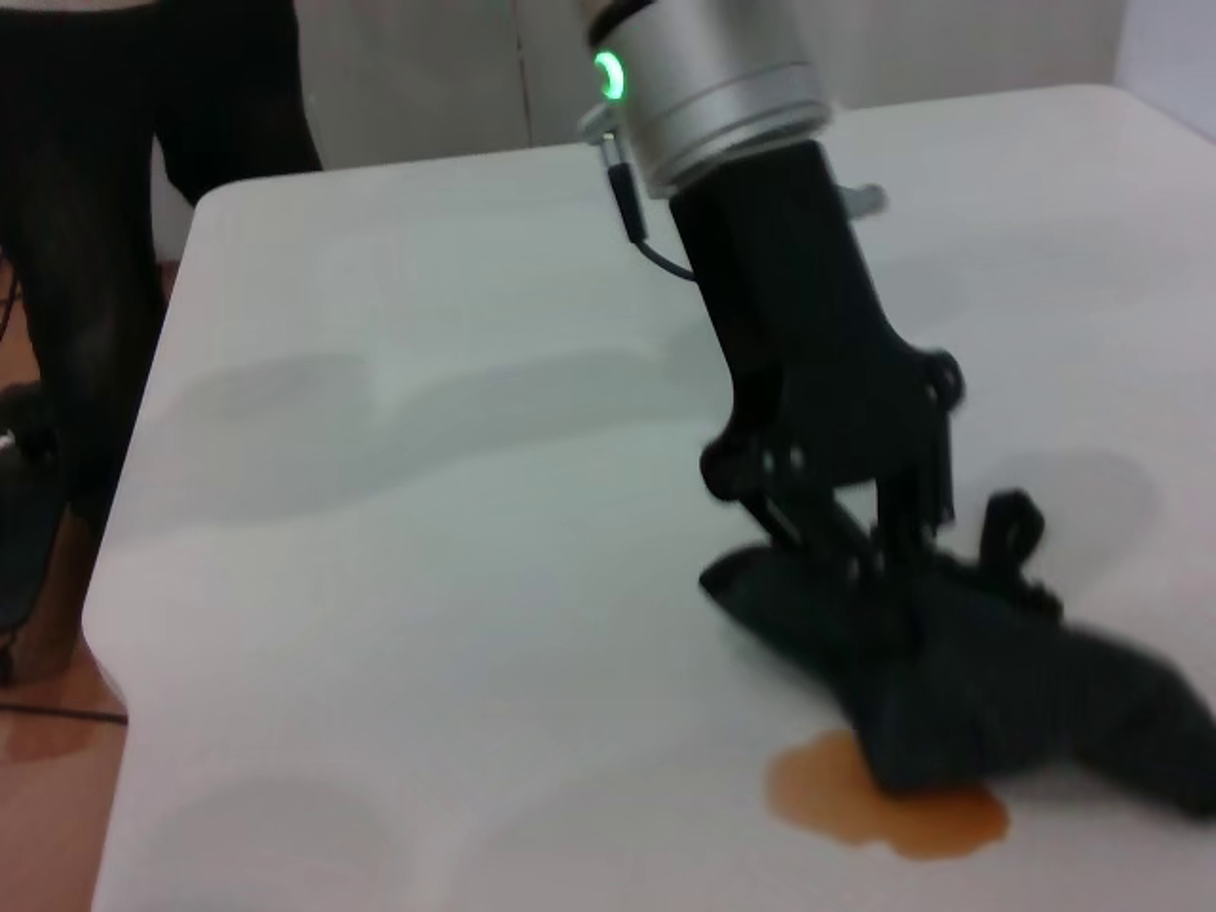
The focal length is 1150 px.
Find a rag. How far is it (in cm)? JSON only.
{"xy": [1025, 694], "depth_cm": 30.3}
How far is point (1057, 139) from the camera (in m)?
0.674
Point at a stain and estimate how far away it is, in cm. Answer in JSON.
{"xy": [878, 800], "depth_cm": 32.1}
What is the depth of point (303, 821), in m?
0.329
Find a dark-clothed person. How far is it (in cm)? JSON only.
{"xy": [116, 171], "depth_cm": 113.8}
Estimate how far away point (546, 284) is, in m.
0.580
